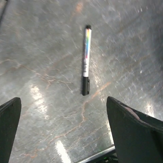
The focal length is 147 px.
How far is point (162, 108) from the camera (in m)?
0.381
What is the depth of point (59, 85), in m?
0.304
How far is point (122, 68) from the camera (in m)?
0.326
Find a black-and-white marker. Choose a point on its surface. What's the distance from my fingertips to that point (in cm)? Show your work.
Where the fingertips would meet: pixel (63, 100), depth ~ 14.9 cm
Black-and-white marker: pixel (86, 59), depth ~ 29.9 cm
Ahead = object depth - fingertip depth = 29.9 - 14.9 = 15.0 cm
Right of the fingertips ~ 4.5 cm
Down from the fingertips ~ -6.5 cm
Straight-line distance = sqrt(ahead**2 + right**2 + down**2) = sqrt(15.0**2 + 4.5**2 + (-6.5)**2) = 17.0 cm
